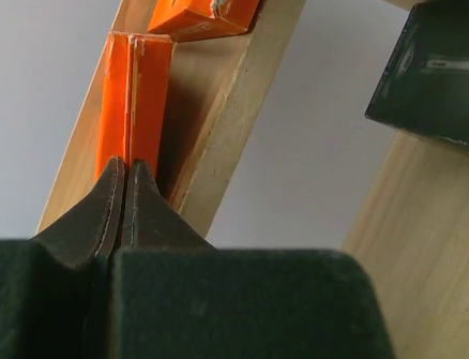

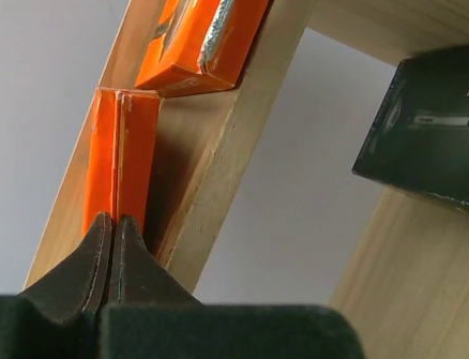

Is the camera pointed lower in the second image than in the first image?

No

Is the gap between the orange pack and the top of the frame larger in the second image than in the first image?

Yes

